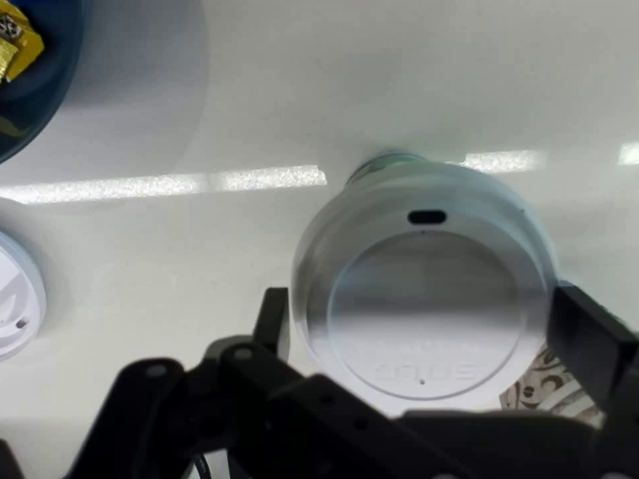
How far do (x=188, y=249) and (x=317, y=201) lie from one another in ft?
0.270

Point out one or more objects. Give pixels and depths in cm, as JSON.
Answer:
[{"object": "white lid", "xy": [427, 319], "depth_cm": 15.2}]

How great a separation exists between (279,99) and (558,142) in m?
0.148

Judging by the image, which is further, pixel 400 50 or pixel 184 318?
pixel 184 318

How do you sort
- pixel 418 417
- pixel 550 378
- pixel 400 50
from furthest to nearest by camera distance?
1. pixel 400 50
2. pixel 550 378
3. pixel 418 417

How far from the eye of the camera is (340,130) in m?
0.258

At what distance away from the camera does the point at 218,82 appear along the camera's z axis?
0.253 m

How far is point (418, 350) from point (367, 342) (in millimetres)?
17

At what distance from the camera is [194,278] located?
29.6cm

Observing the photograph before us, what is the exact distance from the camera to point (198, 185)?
0.899ft

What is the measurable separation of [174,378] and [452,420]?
0.059 m

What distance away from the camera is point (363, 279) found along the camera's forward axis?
14.8 centimetres

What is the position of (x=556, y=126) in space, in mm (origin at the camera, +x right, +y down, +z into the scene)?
(123, -59, 251)

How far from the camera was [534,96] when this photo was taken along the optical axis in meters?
0.246

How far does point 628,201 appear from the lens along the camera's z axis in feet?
0.861

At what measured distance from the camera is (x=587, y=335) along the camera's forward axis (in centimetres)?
13.5

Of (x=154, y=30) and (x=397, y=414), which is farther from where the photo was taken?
(x=154, y=30)

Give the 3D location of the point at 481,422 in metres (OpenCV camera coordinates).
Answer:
(0.032, 0.036, 0.094)
